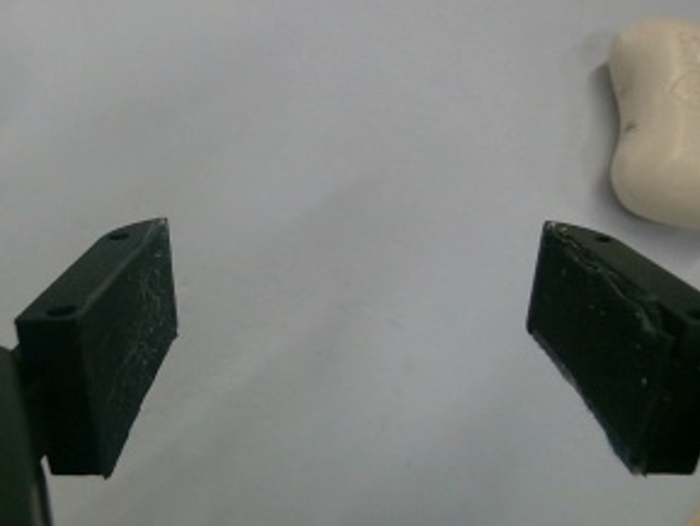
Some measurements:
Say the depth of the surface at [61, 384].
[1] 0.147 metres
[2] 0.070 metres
[2]
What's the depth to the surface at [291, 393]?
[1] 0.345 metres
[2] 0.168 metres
[2]
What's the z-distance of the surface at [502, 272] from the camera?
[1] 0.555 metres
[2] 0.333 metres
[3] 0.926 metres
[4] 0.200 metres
[4]
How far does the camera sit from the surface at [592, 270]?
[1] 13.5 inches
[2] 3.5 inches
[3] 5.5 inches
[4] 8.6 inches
[2]
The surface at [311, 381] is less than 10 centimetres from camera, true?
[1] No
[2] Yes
[1]
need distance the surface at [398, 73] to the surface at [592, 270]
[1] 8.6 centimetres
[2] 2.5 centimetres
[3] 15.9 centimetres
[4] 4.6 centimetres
[3]
